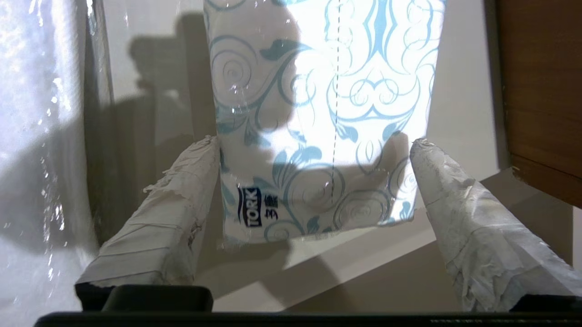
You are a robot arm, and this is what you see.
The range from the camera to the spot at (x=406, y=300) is 39.7 cm.
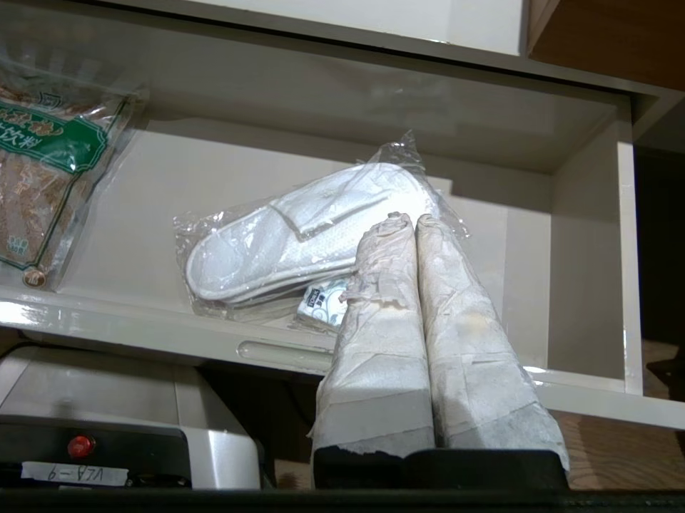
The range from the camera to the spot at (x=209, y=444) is 57.1 cm.
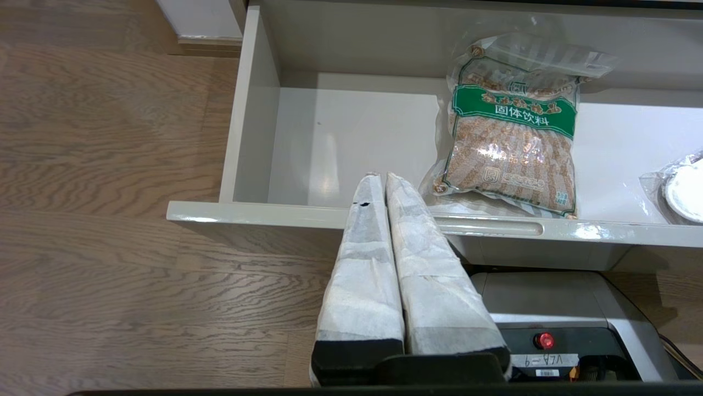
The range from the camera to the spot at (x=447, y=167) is 54.2 cm.
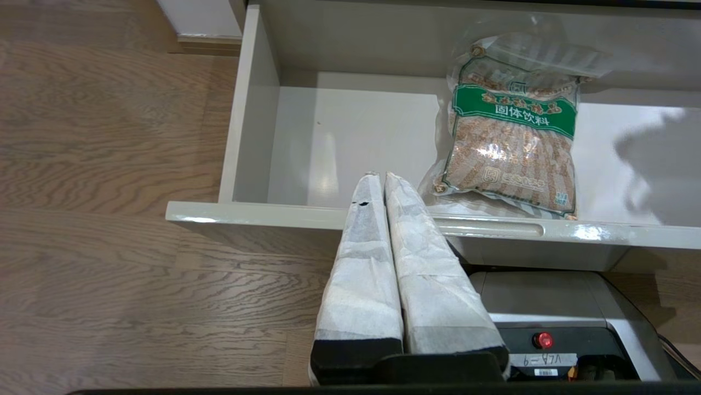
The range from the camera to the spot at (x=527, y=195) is 52.3 cm.
